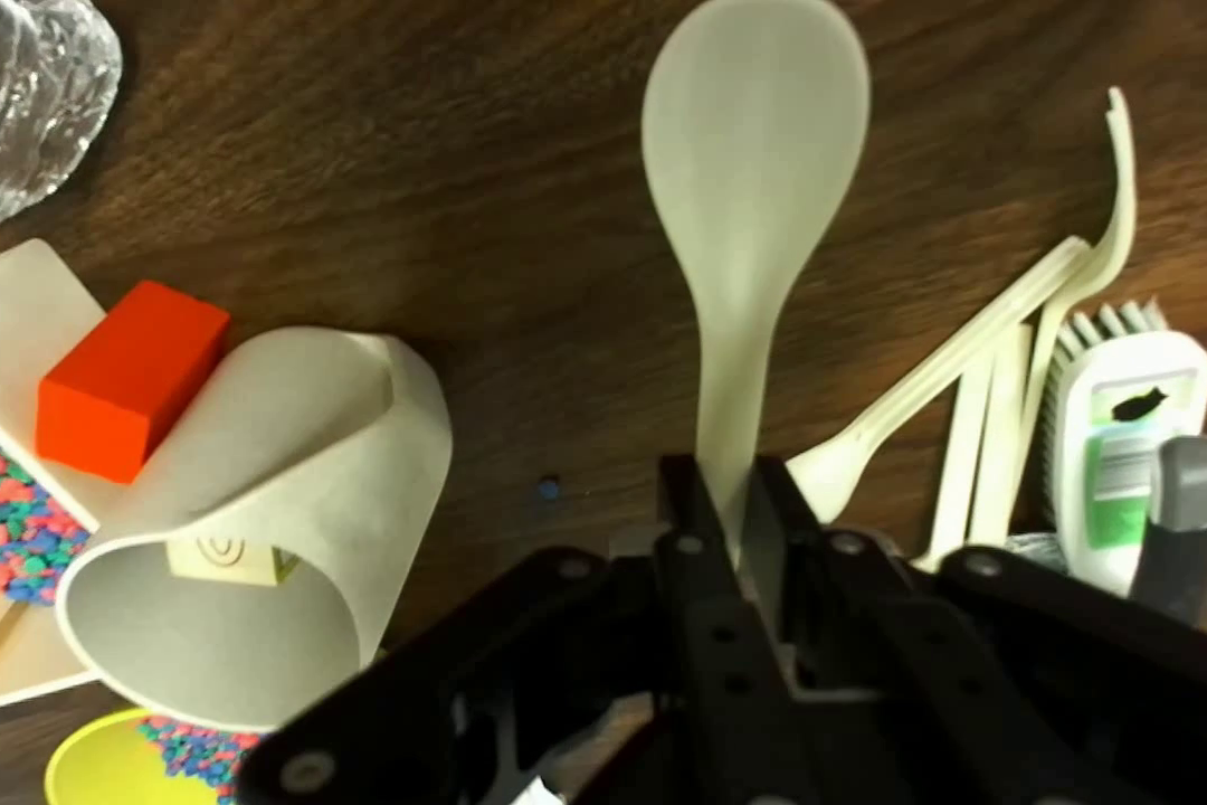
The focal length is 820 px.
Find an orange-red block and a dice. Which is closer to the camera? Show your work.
Orange-red block: at (110, 391), depth ≈ 22.6 cm
Dice: at (226, 561), depth ≈ 25.6 cm
Depths: 22.6 < 25.6
Closer: orange-red block
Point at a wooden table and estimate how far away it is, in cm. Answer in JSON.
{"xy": [505, 202], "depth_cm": 24.5}
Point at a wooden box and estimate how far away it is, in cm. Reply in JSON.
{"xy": [15, 302], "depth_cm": 24.5}
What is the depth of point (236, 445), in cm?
21.5
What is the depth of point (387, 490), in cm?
20.3
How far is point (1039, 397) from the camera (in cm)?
26.6
